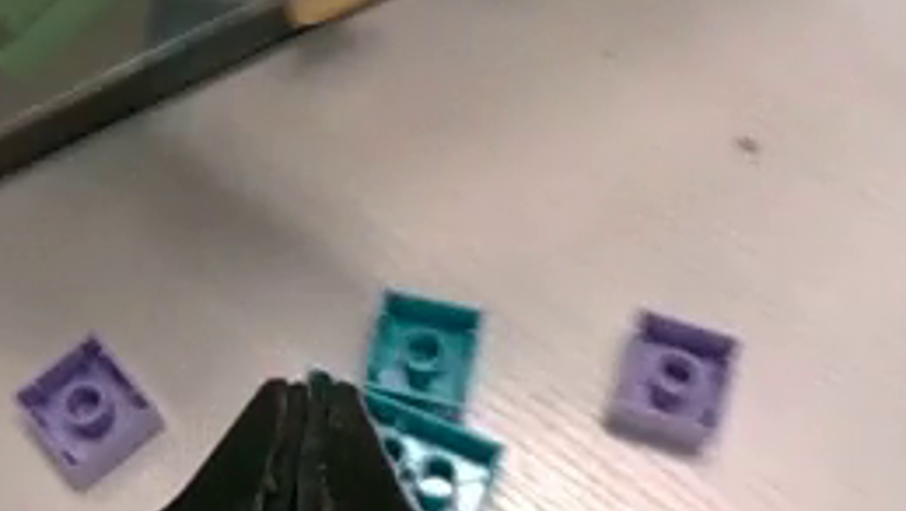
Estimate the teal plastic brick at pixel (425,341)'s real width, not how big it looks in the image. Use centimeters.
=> Best guess: 3.1 centimeters.
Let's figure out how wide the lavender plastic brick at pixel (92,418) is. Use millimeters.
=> 33 millimeters or so.
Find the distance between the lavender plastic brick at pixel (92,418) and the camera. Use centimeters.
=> 41.0 centimeters.
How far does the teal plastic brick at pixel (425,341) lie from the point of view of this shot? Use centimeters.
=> It's about 42.1 centimeters away.
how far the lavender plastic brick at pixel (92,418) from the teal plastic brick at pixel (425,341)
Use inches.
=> My estimate is 4.1 inches.
